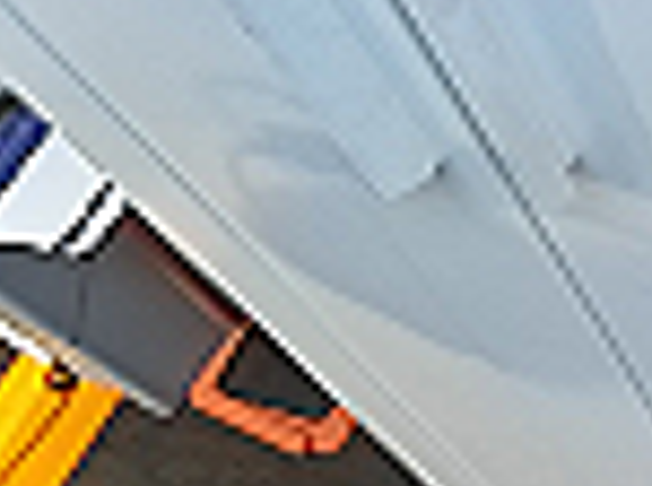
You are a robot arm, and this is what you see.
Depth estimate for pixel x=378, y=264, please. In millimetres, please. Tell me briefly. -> I'd say 486 mm.
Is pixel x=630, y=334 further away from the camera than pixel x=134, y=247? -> no
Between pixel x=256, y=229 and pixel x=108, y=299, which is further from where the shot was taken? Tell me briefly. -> The farther one is pixel x=108, y=299.
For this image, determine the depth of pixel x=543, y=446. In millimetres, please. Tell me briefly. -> It's roughly 613 mm from the lens.
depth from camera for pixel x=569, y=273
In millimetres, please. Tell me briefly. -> I'd estimate 375 mm.
